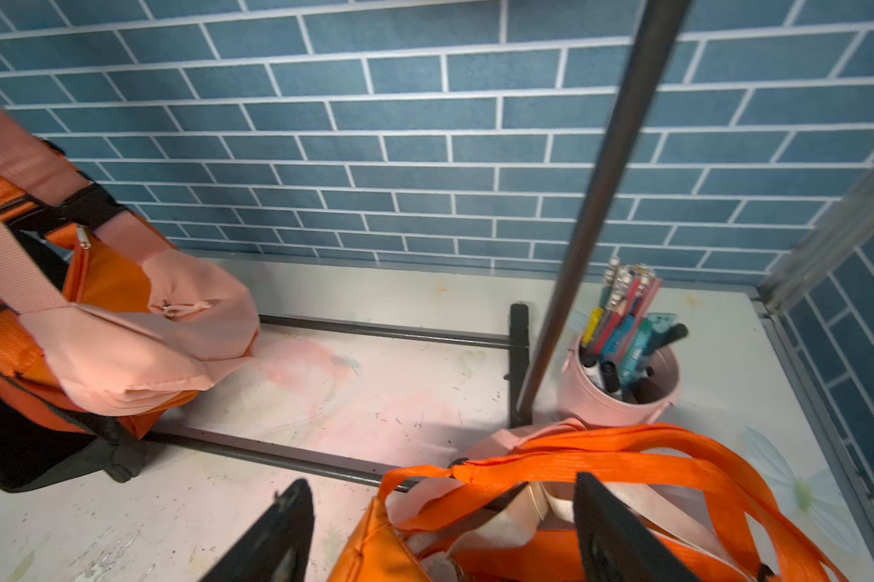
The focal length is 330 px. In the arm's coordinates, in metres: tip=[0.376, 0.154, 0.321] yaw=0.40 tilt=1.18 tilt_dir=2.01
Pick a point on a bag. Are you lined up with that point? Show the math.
Bag: pixel (437, 539)
Spot straight below the gripper: (463, 565)
Error right in the image ~ -0.025 m
Error up in the image ~ 0.019 m
Image right, in the arm's axes = (cos(yaw), sin(yaw)) = (cos(0.40), sin(0.40)) = (0.921, 0.389)
Image up, in the arm's axes = (-sin(yaw), cos(yaw)) = (-0.389, 0.921)
Move = error right * image right + error up * image up = -0.025 * (0.921, 0.389) + 0.019 * (-0.389, 0.921) = (-0.030, 0.008) m
New position = tip + move = (0.376, 0.154) + (-0.030, 0.008) = (0.346, 0.162) m
Distance to move = sqrt((-0.030)**2 + 0.008**2) = 0.031 m
Lined up (within 0.02 m)? 0.031 >= 0.02, so no
